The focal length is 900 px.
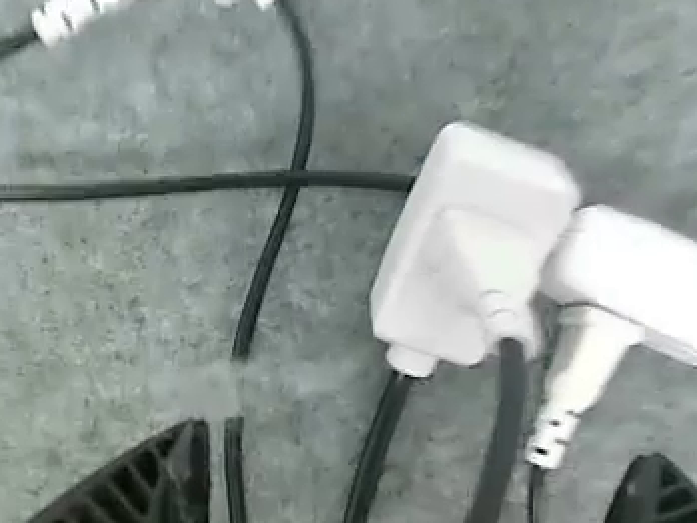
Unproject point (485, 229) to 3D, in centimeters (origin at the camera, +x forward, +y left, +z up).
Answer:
(17.7, -2.6, 0.6)

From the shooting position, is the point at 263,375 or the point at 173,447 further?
the point at 263,375

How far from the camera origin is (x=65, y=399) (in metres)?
0.20

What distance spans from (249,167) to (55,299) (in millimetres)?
55

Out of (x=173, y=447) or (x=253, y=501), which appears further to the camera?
(x=253, y=501)

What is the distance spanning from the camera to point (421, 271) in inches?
7.29

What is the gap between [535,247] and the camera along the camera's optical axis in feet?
0.58

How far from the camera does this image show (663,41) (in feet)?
0.77

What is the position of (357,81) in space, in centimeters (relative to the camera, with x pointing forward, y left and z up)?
(22.1, -0.2, 4.3)

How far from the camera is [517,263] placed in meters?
0.17

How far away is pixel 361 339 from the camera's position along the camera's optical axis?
21.7cm

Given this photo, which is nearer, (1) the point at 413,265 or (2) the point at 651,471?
(2) the point at 651,471

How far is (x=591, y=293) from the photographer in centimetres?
19.5

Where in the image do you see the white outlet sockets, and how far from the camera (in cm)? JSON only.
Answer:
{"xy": [477, 247], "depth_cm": 17.4}

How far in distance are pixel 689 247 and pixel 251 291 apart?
0.318 feet

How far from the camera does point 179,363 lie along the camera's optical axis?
20.9 centimetres

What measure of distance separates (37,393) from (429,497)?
0.10m

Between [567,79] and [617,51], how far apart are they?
0.01m
